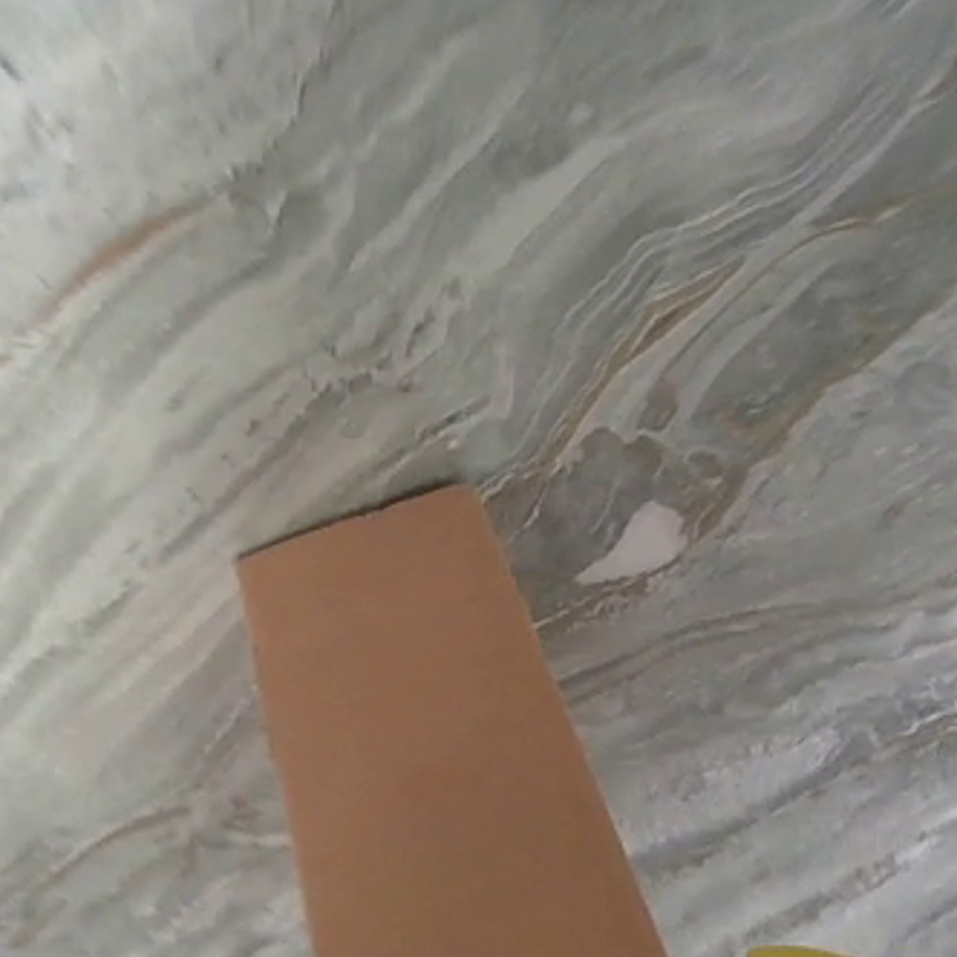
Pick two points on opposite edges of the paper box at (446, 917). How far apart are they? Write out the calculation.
True span ≈ 3.9 cm
Endpoints: (319, 951), (628, 869)
Apparent span = √((628 - 319)² + (951 - 869)²) = 320 px
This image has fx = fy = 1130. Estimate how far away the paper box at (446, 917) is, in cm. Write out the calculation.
Distance = focal length · true span / apparent span = 1130 · 3.9 / 320 = 13.8 cm
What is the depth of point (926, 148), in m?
0.16
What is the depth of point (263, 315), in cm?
14.9
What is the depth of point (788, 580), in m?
0.23
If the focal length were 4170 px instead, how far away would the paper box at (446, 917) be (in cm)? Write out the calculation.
Distance = focal length · true span / apparent span = 4170 · 3.9 / 320 = 50.8 cm
